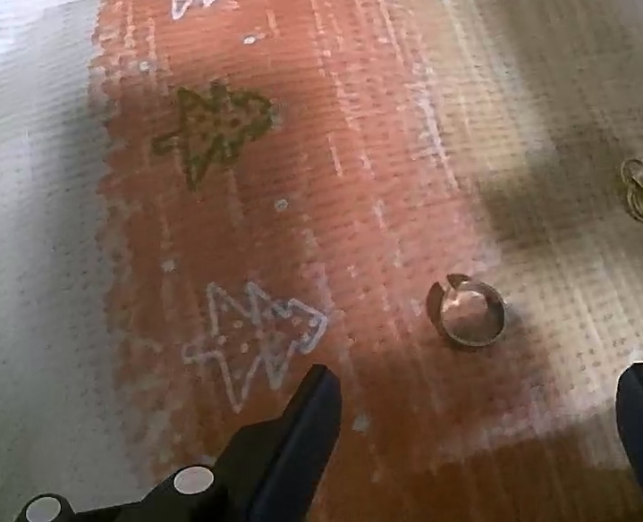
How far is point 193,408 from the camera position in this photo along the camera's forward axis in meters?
0.149

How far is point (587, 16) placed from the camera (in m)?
0.183

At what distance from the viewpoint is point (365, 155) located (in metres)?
0.170

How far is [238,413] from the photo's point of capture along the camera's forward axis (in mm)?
149

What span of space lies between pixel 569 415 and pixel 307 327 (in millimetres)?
80

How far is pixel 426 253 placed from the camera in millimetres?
160

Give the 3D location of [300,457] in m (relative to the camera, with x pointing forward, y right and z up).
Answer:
(0.098, -0.005, -0.036)

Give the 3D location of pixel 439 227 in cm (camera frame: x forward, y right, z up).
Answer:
(16.2, 3.5, 1.0)

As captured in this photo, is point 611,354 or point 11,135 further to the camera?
point 11,135

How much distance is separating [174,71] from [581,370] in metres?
0.168

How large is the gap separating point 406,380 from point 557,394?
0.045m

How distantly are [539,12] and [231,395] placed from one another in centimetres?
17.5

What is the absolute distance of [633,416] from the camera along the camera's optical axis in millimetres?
94

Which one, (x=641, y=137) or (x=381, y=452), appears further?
(x=641, y=137)

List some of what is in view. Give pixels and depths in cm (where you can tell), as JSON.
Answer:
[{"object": "striped cloth", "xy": [23, 98], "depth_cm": 18.4}, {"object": "silver open ring", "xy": [468, 310]}]

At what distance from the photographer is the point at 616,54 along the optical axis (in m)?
0.178

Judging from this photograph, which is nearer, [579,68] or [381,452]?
[381,452]

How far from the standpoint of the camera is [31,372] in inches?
6.11
